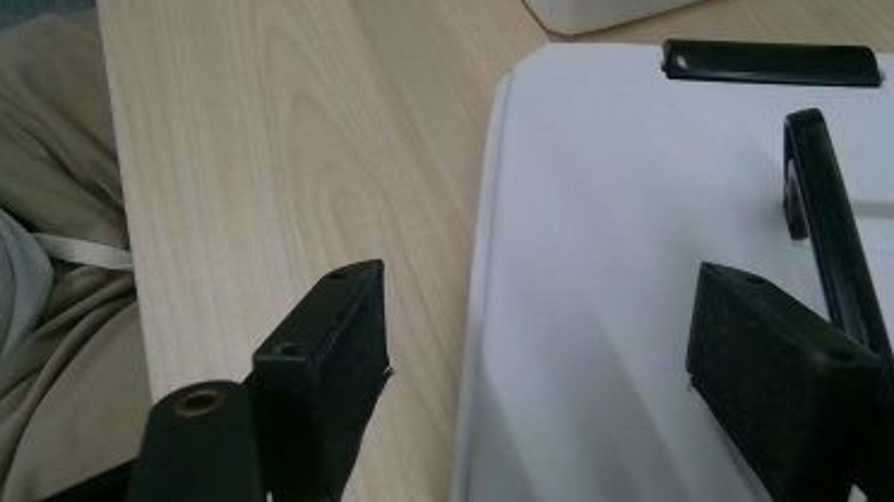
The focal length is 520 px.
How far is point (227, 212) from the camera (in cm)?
18.3
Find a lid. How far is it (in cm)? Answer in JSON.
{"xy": [650, 210], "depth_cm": 14.7}
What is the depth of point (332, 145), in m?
0.19
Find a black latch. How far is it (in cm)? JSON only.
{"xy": [772, 63], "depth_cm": 16.8}
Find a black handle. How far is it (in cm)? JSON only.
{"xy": [825, 231], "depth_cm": 9.6}
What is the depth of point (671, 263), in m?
0.14
